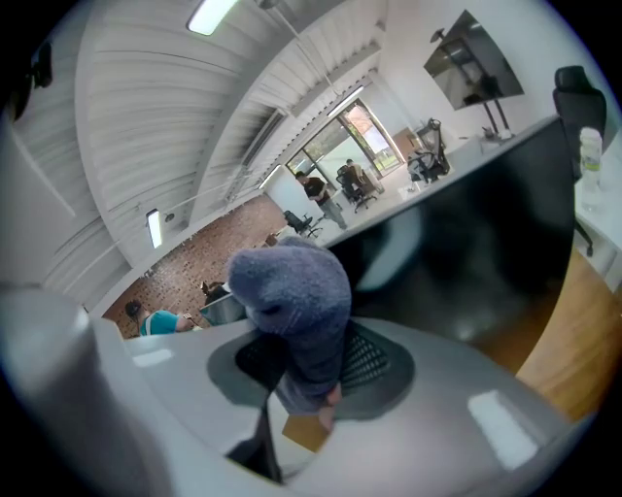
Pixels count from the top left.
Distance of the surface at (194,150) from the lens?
It's roughly 164 centimetres from the lens.

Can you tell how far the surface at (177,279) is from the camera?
Approximately 265 centimetres.

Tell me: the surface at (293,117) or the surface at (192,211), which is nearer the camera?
the surface at (293,117)

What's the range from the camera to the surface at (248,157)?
269 centimetres, roughly.

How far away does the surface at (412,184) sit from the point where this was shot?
Its depth is about 247 centimetres.

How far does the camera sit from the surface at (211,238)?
Looks like 348 centimetres.

